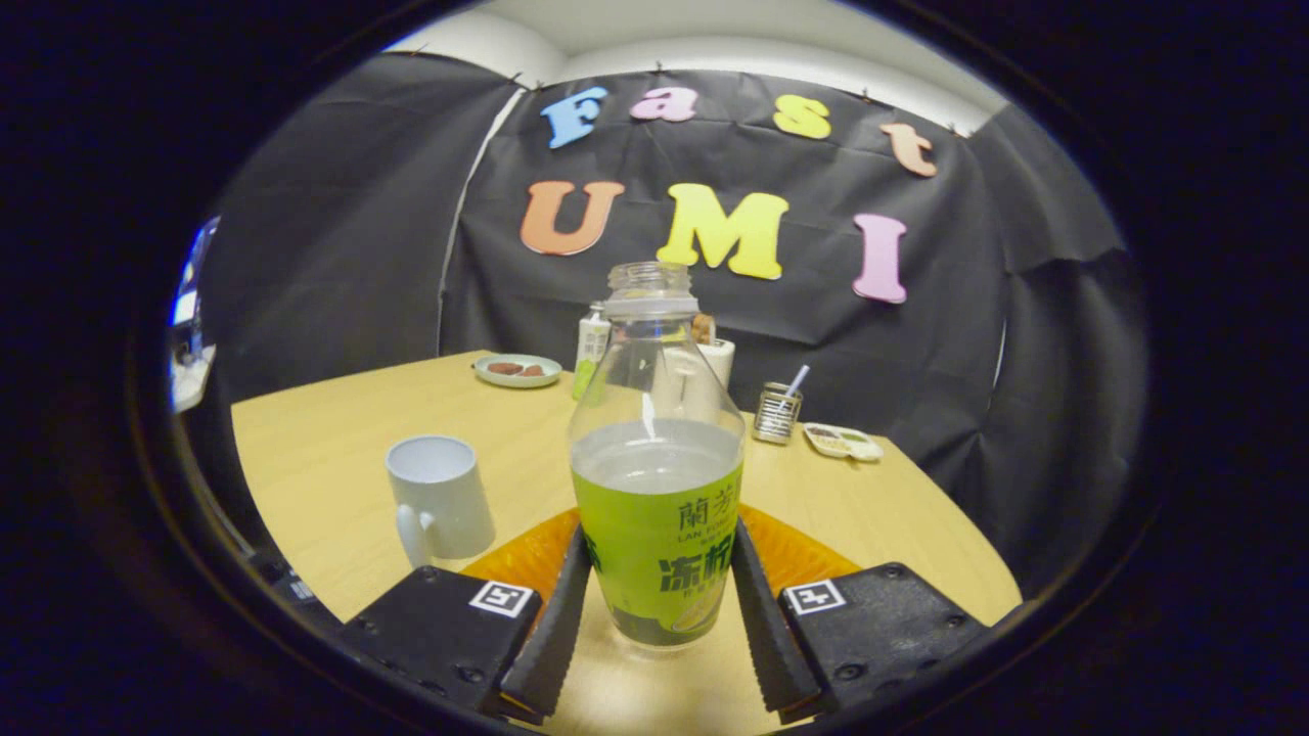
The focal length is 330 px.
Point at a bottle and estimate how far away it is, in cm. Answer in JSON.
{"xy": [657, 432], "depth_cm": 9.9}
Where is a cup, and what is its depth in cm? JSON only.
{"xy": [443, 512], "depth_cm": 17.5}
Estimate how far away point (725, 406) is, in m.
0.110
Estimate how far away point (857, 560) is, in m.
0.241
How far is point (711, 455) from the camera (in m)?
0.099
